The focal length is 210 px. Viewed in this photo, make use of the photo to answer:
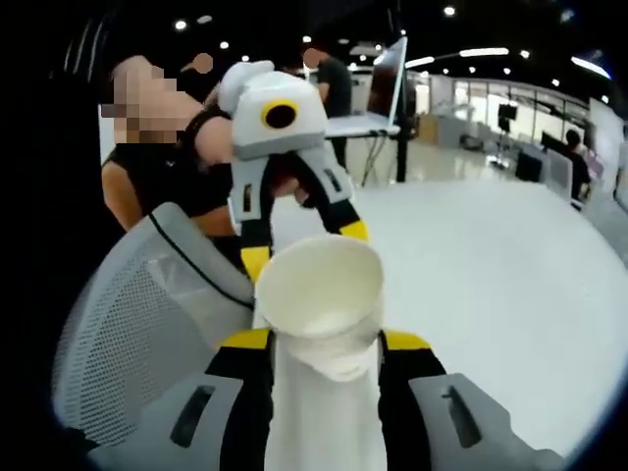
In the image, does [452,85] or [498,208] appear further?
[452,85]

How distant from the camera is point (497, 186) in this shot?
0.508 metres

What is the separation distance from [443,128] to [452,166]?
144.2 cm

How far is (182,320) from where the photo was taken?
0.541 feet

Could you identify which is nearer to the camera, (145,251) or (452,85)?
(145,251)

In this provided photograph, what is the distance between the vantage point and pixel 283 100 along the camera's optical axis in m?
0.125

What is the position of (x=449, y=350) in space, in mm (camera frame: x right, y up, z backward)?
(135, -121, -172)

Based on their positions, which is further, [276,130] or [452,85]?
[452,85]

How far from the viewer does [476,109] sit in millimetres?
3150

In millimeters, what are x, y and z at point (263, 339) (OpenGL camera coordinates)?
(-31, -50, -93)

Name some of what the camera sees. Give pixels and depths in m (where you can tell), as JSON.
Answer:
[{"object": "laptop", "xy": [388, 83], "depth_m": 0.402}, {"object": "white paper cup", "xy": [320, 290]}, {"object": "white table", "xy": [510, 275]}]

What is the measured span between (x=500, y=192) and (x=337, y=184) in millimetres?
638

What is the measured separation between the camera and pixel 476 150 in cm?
368.7

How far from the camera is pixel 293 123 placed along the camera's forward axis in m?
0.143

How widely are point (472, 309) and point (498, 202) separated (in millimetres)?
413

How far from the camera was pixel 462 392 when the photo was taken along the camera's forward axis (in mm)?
46

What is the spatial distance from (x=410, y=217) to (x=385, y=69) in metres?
0.428

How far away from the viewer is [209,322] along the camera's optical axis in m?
0.194
